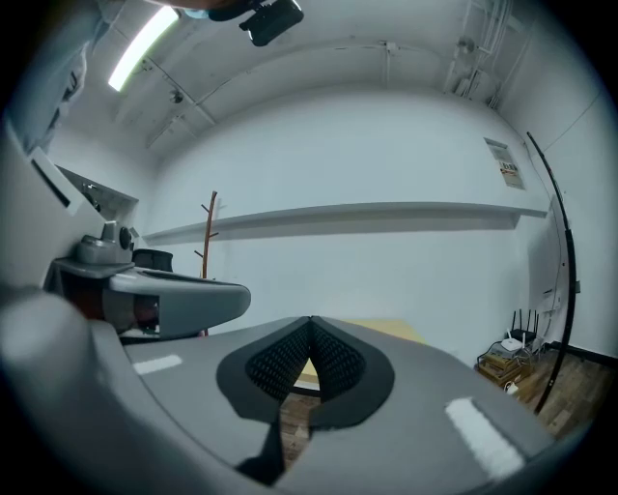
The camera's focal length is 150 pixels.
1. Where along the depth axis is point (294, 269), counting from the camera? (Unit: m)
1.067 m.
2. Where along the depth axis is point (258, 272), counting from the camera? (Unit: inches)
45.2 in.
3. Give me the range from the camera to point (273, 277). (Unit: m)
1.100 m.
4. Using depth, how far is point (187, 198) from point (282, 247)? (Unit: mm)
1400 mm.
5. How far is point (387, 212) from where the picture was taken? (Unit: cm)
95.2 cm.
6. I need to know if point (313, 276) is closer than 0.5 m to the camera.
Nope.
